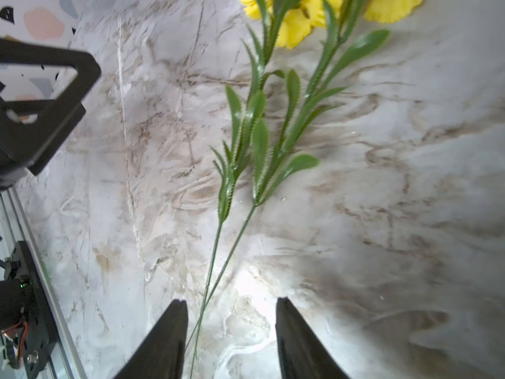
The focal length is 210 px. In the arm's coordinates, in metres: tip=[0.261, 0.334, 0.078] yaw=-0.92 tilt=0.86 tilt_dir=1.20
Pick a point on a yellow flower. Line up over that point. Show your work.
Yellow flower: at (382, 13)
Where the gripper would land: (278, 287)
Gap right in the image ≈ 0.079 m
Gap up in the image ≈ 0.161 m
Image right, in the arm's axes = (cos(yaw), sin(yaw)) = (cos(-0.92), sin(-0.92)) = (0.606, -0.796)
Image up, in the arm's axes = (-sin(yaw), cos(yaw)) = (0.796, 0.606)
Move = gap right × image right + gap up × image up = 0.079 × (0.606, -0.796) + 0.161 × (0.796, 0.606) = (0.176, 0.035) m
New position = tip + move = (0.261, 0.334) + (0.176, 0.035) = (0.437, 0.369) m
Distance to move = √(0.176² + 0.035²) = 0.179 m
Already lined up (within 0.02 m)? 0.179 ≥ 0.02, so no
